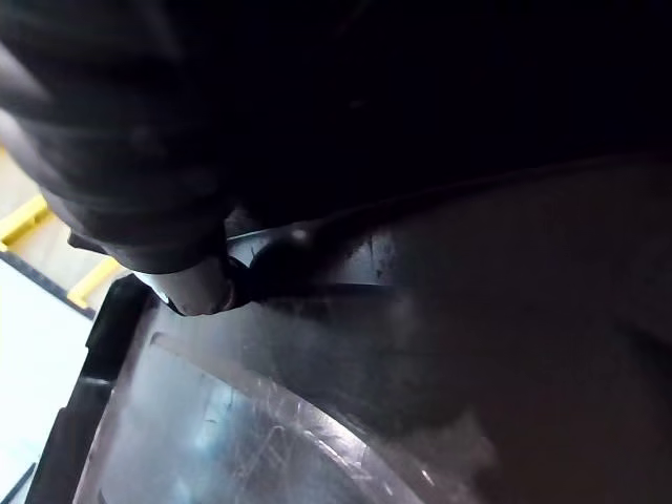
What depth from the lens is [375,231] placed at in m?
0.08

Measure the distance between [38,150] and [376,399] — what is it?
6.9 centimetres

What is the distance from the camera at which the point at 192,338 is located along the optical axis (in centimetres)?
13.3

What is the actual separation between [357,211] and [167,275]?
5.0 centimetres

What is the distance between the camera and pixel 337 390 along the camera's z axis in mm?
72

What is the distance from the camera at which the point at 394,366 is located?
0.210ft

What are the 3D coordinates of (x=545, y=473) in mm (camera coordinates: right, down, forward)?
(30, 29, 43)

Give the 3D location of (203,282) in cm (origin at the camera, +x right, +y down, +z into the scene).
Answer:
(-3.4, 0.5, 8.8)

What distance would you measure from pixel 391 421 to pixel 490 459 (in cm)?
1.8

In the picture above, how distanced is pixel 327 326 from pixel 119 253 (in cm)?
4.9

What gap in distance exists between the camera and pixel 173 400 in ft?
0.41

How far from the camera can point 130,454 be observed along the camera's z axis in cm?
13.3

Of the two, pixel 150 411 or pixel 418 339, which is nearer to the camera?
pixel 418 339

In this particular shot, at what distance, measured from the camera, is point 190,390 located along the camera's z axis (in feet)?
0.39

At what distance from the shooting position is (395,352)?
65 mm

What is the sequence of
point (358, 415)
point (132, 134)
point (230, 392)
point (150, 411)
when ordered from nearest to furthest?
1. point (132, 134)
2. point (358, 415)
3. point (230, 392)
4. point (150, 411)

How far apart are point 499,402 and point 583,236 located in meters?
0.03

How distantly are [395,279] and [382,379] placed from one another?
0.02 meters

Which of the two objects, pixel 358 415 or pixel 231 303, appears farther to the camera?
pixel 231 303

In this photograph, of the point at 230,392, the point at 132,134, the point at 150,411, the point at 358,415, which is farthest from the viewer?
the point at 150,411

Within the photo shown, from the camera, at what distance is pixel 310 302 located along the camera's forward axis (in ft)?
0.28

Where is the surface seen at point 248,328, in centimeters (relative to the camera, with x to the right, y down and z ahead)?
(-2.6, 2.1, 10.4)
